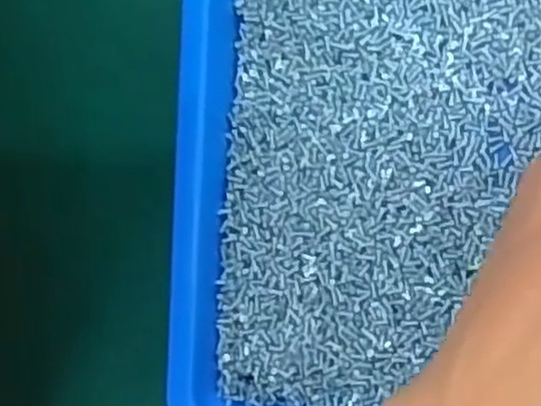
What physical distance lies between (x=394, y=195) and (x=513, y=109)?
5.7 cm

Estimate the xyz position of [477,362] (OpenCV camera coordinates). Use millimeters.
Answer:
(52, 40, 192)

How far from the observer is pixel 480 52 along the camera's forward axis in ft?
0.986

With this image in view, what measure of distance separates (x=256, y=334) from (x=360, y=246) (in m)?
0.053

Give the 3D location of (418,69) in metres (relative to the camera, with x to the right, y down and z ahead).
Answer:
(0.059, -0.053, 0.307)

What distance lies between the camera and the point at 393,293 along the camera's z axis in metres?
0.299

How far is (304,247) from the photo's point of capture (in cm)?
30.9

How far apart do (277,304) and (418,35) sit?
120 mm

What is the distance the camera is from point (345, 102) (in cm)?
31.3

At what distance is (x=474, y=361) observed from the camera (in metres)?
0.193

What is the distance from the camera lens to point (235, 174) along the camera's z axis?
321mm

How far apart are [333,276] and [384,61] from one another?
8.7 cm

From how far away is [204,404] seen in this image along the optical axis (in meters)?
0.307

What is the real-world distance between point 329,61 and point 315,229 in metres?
0.068

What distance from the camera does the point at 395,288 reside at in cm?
29.9

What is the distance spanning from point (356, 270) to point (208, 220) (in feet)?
0.199

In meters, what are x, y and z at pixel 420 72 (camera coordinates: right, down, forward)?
(0.059, -0.052, 0.307)

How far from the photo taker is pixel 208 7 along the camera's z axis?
0.317 meters
